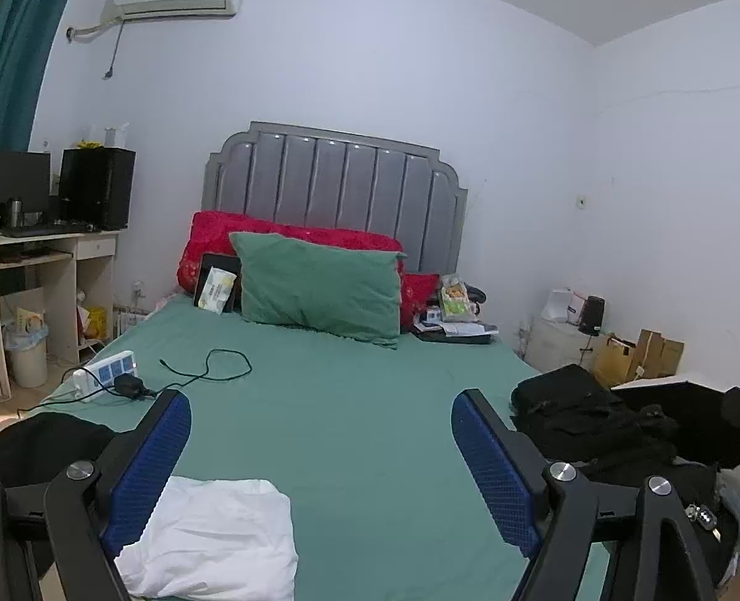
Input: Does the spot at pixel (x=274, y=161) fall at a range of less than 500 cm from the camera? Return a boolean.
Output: true
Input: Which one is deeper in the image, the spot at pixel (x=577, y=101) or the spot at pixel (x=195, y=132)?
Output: the spot at pixel (x=577, y=101)
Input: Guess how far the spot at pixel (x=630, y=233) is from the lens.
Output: 206 cm
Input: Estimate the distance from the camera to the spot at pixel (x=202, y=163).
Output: 187 cm
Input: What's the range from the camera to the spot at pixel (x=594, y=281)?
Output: 239 cm
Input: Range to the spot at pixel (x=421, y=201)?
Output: 209 cm
